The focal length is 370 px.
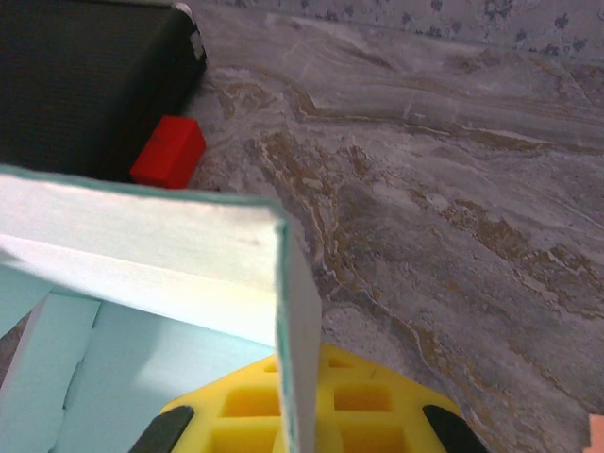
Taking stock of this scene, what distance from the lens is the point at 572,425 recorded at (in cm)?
19.6

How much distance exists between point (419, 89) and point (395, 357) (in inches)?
9.33

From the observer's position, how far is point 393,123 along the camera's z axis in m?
0.313

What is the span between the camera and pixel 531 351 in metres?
0.215

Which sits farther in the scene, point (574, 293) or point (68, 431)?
point (574, 293)

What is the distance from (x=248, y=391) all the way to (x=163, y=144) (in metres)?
0.243

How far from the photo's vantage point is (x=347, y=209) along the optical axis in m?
0.272

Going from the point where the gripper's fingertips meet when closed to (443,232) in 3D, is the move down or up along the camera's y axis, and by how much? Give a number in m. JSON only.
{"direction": "up", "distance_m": 0.031}

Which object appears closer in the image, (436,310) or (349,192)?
(436,310)

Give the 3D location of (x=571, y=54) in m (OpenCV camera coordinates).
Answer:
(0.267, -0.172, 0.364)

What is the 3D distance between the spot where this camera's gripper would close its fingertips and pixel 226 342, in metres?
0.136

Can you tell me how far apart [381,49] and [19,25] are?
318mm

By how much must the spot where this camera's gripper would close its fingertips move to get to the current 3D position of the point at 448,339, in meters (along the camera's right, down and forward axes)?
(0.087, 0.033, 0.129)

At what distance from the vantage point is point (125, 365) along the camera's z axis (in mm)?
215

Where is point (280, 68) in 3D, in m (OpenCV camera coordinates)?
(-0.022, -0.154, 0.358)

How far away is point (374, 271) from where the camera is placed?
0.811ft

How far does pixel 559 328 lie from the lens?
22.1cm

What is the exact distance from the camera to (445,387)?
0.209 metres

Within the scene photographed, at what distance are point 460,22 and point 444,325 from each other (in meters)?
0.317

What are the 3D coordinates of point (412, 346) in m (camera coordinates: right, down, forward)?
(0.066, 0.072, 0.221)

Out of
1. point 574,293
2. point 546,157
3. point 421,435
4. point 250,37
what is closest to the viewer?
point 421,435

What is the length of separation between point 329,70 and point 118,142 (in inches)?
8.07

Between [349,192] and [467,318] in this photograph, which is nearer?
[467,318]

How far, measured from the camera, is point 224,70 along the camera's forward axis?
36.1cm

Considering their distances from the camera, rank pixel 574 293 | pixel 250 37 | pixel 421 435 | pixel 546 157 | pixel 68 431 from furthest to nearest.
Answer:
pixel 250 37 → pixel 546 157 → pixel 574 293 → pixel 68 431 → pixel 421 435

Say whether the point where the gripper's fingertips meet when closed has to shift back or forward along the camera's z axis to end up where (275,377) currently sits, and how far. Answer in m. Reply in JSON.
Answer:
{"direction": "back", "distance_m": 0.020}

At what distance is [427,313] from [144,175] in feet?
0.703
